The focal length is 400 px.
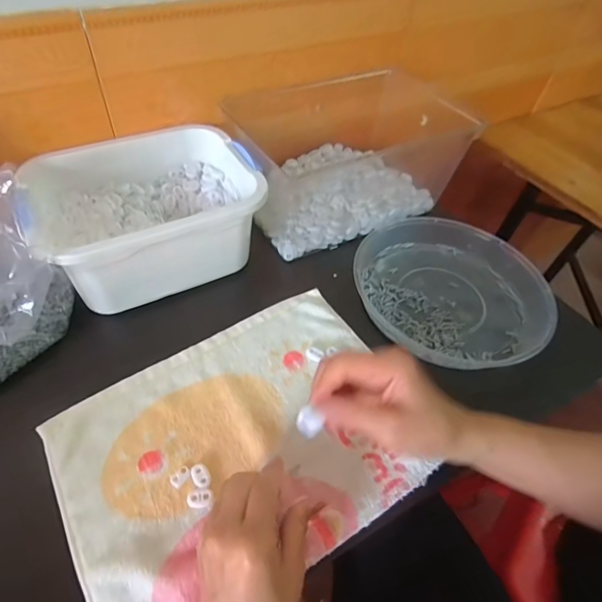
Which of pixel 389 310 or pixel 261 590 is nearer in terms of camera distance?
pixel 261 590

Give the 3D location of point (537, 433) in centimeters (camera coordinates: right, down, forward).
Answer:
(18.7, 10.6, 33.0)

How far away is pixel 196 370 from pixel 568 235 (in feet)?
4.717

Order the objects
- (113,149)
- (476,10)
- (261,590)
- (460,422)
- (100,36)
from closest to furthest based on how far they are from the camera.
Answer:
(261,590) < (460,422) < (100,36) < (113,149) < (476,10)

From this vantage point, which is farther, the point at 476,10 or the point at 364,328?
the point at 476,10

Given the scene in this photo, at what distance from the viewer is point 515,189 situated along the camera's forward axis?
112.4cm

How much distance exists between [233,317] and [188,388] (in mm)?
145

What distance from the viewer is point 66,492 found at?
330mm

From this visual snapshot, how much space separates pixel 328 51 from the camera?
0.578 meters

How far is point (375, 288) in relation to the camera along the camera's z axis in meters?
0.525

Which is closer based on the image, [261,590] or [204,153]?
[261,590]

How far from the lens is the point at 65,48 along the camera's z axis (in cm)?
40.4

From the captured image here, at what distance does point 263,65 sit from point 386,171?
25.5 centimetres

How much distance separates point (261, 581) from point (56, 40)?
1.718 feet

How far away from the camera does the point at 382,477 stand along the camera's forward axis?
0.373 meters

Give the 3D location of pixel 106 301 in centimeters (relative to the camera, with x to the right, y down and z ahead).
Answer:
(-22.1, 0.1, 43.7)

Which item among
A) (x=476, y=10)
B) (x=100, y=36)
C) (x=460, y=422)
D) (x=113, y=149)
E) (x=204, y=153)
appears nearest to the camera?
(x=460, y=422)

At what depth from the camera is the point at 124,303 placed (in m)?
0.452

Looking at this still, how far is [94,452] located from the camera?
35.3 centimetres

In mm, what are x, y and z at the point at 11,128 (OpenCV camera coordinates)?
(-335, -200, 438)

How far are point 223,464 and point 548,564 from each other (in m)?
0.521

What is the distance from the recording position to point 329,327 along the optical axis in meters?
0.474

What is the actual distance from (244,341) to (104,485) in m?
0.197
